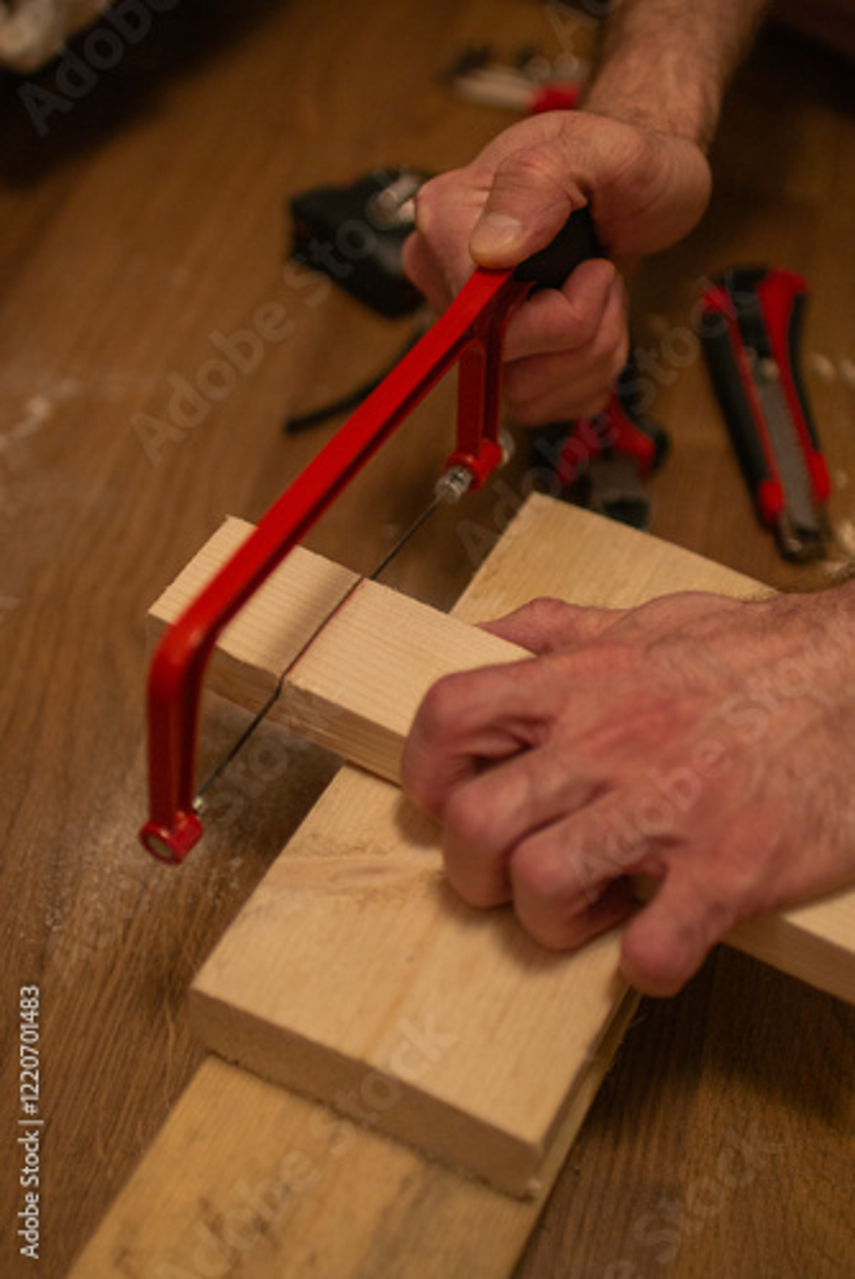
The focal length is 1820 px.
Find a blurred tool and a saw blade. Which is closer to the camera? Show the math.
Blurred tool: pixel (769, 400), depth ≈ 72.9 cm
Saw blade: pixel (439, 500), depth ≈ 57.7 cm
Comparison: 57.7 < 72.9
Answer: saw blade
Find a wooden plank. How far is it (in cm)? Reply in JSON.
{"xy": [339, 661], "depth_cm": 52.7}
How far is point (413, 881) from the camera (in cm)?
50.2
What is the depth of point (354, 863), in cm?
50.7
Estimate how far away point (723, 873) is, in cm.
47.9
